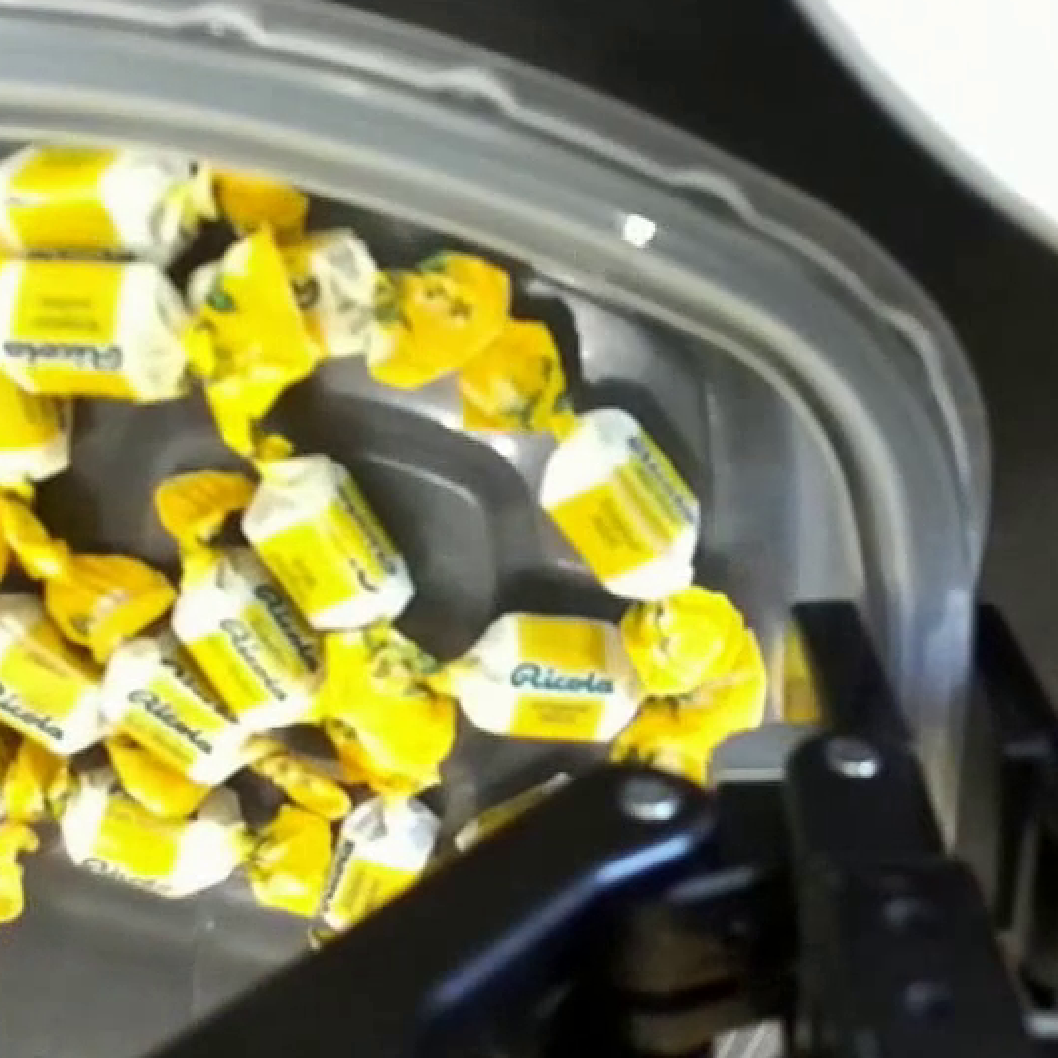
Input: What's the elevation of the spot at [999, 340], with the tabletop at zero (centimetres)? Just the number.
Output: 0.0
